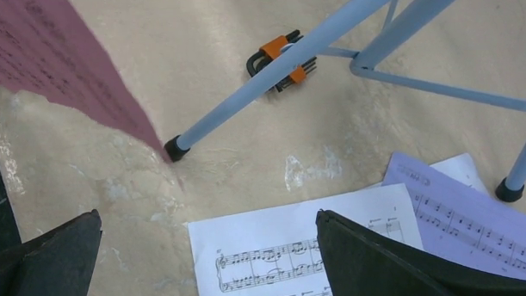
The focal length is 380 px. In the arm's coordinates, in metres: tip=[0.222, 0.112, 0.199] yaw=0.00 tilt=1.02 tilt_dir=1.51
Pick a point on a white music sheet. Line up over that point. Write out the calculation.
White music sheet: pixel (290, 262)
Going straight down, the gripper lands at: (187, 232)
Gap right in the image ≈ 0.090 m
Gap up in the image ≈ -0.026 m
Image right, in the arm's axes = (cos(yaw), sin(yaw)) = (cos(0.00), sin(0.00)) = (1.000, 0.000)
Image up, in the arm's axes = (-sin(yaw), cos(yaw)) = (0.000, 1.000)
Move = gap right × image right + gap up × image up = 0.090 × (1.000, 0.000) + (-0.026) × (0.000, 1.000) = (0.090, -0.026) m
Goal = tip + move = (0.222, 0.112) + (0.090, -0.026) = (0.312, 0.086) m
Length of the move = √(0.090² + (-0.026)²) = 0.094 m
Lined up already (within 0.02 m)? 0.094 ≥ 0.02, so no
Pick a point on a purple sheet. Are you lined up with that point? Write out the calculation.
Purple sheet: pixel (479, 220)
Going straight down, the gripper lands at: (187, 232)
Gap right in the image ≈ 0.279 m
Gap up in the image ≈ 0.009 m
Image right, in the arm's axes = (cos(yaw), sin(yaw)) = (cos(0.00), sin(0.00)) = (1.000, 0.000)
Image up, in the arm's axes = (-sin(yaw), cos(yaw)) = (0.000, 1.000)
Move = gap right × image right + gap up × image up = 0.279 × (1.000, 0.000) + 0.009 × (0.000, 1.000) = (0.279, 0.009) m
Goal = tip + move = (0.222, 0.112) + (0.279, 0.009) = (0.501, 0.121) m
Length of the move = √(0.279² + 0.009²) = 0.279 m
Lined up (within 0.02 m)? 0.279 ≥ 0.02, so no
